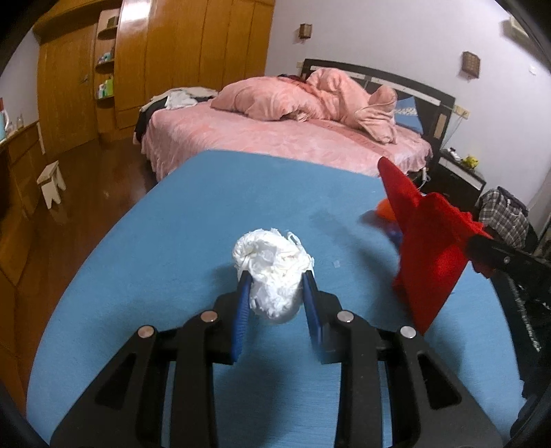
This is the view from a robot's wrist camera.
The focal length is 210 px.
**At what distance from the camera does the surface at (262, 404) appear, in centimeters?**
10.5 cm

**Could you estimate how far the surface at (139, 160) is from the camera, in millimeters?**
1566 mm

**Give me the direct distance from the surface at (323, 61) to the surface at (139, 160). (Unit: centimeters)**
242.1 cm

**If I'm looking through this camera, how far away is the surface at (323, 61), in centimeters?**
204.3 cm

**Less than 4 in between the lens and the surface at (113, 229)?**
no

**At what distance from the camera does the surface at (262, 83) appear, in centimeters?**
84.9 cm

